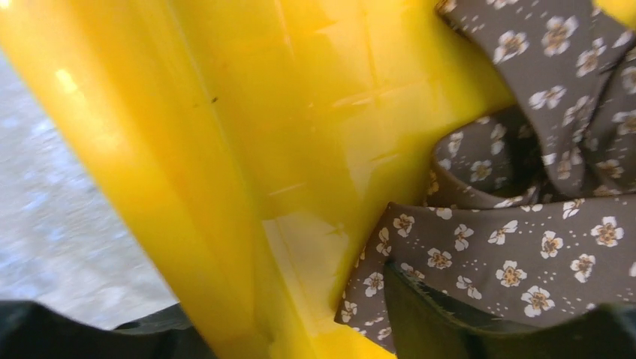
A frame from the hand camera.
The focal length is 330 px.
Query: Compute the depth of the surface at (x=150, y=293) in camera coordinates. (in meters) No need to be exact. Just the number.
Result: 0.15
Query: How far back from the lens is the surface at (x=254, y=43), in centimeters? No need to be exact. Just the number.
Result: 11
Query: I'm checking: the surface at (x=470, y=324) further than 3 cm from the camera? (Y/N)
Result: Y
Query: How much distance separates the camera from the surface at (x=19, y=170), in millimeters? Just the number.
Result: 111
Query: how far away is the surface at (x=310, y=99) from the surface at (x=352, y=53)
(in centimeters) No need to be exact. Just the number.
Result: 2
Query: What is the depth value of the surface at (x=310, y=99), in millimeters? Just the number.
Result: 118
